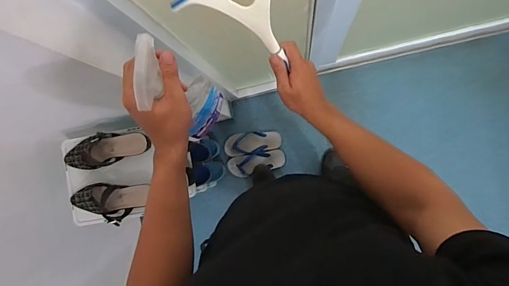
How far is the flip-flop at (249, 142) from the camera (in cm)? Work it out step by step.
Edges: (224, 147), (281, 137)
Actual span parallel to the image plane ≈ 25.5 cm
Apparent span = sqrt((281 - 224)^2 + (147 - 137)^2) = 58 px
Focal length ≈ 340 px
Distance = focal length * actual span / apparent span = 340 * 25.5 / 58 = 149.5 cm
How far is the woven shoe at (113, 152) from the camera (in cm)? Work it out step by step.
Edges: (64, 162), (145, 135)
Actual span parallel to the image plane ≈ 22.9 cm
Apparent span = sqrt((145 - 64)^2 + (162 - 135)^2) = 85 px
Distance = focal length * actual span / apparent span = 340 * 22.9 / 85 = 91.6 cm
